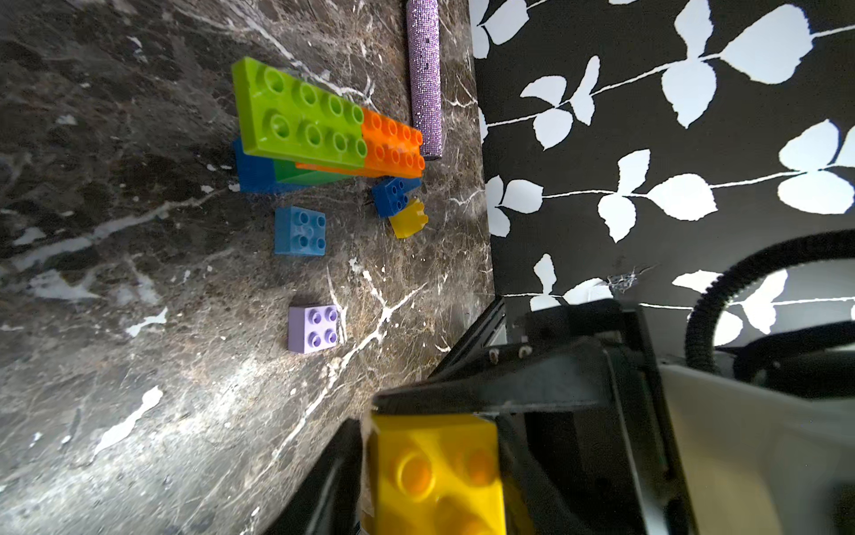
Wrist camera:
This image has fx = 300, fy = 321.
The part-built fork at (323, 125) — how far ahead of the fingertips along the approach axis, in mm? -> That'd be 90 mm.
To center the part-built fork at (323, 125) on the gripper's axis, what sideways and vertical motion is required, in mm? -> The alignment correction needed for the part-built fork at (323, 125) in the tool frame is 45 mm left and 77 mm up.
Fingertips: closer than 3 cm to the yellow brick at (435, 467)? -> yes
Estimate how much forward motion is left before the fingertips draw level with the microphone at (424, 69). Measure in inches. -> Still 14.7 in.
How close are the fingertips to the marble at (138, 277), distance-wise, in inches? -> approx 6.5 in
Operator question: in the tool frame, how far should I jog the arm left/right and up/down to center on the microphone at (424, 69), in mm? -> Aligning the claw with the microphone at (424, 69) in the end effector's frame takes 6 mm right and 117 mm up.
